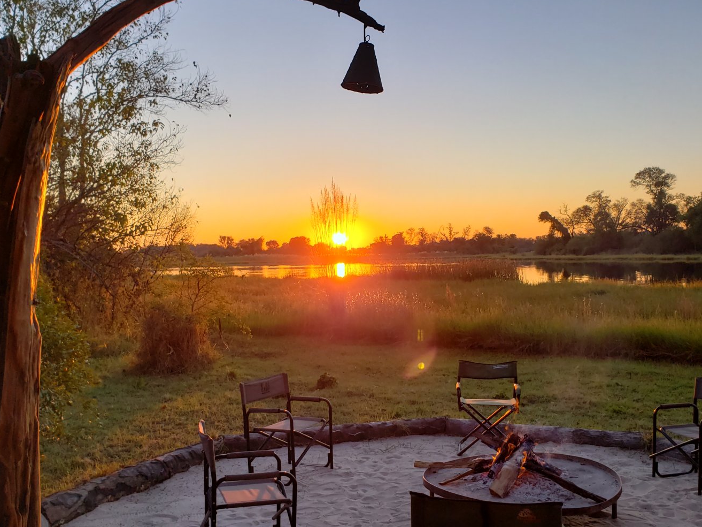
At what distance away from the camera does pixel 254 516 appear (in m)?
3.77

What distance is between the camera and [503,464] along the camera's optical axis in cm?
358

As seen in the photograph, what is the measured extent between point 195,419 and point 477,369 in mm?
3032

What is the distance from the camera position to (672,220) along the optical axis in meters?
58.0

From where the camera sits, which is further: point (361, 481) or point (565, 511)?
point (361, 481)

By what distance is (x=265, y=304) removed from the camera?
1576cm

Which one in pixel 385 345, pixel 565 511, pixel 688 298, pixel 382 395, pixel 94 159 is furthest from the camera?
pixel 688 298

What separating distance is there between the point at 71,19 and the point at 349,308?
289 inches

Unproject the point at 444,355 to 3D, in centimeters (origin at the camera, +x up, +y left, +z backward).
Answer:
(-156, -159, -1002)

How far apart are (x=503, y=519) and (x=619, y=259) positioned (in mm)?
52576

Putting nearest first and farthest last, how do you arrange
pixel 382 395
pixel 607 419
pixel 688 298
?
pixel 607 419, pixel 382 395, pixel 688 298

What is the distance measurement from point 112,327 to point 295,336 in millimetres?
4102

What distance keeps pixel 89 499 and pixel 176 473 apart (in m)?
0.79

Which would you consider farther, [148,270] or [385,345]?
[385,345]

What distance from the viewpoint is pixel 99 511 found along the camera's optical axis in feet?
12.7

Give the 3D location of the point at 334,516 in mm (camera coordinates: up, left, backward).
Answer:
(-1575, 97, -3713)

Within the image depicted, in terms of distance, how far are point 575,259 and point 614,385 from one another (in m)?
51.9

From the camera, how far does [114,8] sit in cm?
261

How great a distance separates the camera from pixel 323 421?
15.2ft

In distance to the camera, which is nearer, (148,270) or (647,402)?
(647,402)

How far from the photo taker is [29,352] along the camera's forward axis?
2.49 meters

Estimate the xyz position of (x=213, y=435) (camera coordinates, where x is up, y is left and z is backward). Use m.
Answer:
(-1.55, 1.23, -5.41)

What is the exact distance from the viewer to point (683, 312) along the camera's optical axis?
1195 cm
